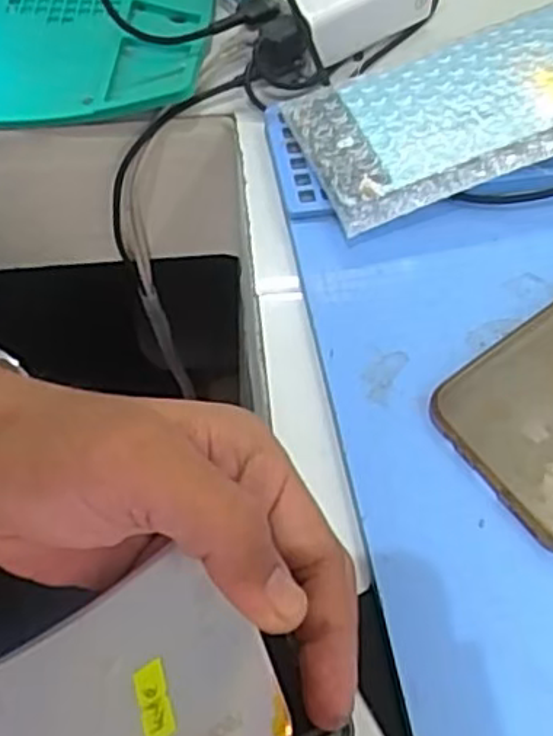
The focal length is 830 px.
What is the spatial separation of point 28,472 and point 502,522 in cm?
17.0

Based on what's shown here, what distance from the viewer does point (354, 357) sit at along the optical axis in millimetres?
342

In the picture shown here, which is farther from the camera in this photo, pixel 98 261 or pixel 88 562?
pixel 98 261

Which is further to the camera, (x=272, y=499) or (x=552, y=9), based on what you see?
(x=552, y=9)

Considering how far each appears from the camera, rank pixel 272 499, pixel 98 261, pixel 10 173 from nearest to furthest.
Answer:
pixel 272 499 → pixel 10 173 → pixel 98 261

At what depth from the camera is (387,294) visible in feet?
1.165

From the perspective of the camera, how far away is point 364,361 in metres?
0.340

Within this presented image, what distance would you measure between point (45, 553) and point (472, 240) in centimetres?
22.1

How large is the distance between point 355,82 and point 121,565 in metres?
0.243

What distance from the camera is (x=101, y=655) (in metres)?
0.270

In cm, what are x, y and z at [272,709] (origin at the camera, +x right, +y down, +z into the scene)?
(-0.1, 8.8, 22.5)

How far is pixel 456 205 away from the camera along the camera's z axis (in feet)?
1.230

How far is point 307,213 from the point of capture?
373mm

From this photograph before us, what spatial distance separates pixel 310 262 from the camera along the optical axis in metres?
0.366

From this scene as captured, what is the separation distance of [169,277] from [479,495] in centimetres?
27.8

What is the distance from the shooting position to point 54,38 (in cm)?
44.4

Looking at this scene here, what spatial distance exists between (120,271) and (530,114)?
26.7cm

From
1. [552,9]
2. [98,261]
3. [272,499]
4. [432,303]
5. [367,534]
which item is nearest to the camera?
[272,499]

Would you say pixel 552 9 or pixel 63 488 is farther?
pixel 552 9

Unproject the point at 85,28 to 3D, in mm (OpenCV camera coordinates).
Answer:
(-105, -186, 445)

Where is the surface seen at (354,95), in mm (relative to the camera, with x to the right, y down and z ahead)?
(37, -129, 381)

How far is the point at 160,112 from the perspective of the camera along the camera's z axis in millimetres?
404

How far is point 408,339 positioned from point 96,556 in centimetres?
14.9
